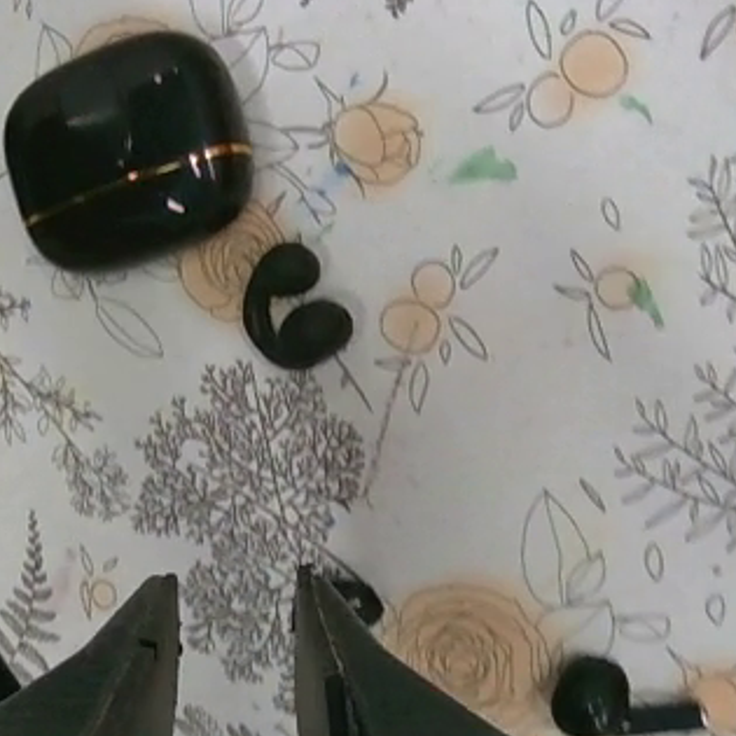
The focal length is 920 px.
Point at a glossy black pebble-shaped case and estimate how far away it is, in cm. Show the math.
Location: (127, 141)
Opposite edges: (14, 189), (241, 113)
Size in the image = √((241 - 14)² + (189 - 113)²) = 239 px
Real size ≈ 5.1 cm
Distance from the camera = focal length × real size / size in the image = 920 × 5.1 / 239 = 19.6 cm
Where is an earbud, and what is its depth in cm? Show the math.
Location: (314, 332)
Opposite edges: (259, 257), (319, 360)
Size in the image = √((319 - 259)² + (360 - 257)²) = 119 px
Real size ≈ 2.6 cm
Distance from the camera = focal length × real size / size in the image = 920 × 2.6 / 119 = 20.1 cm
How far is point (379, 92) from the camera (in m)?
0.190
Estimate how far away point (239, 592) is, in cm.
22.3
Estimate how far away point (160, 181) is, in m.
0.185
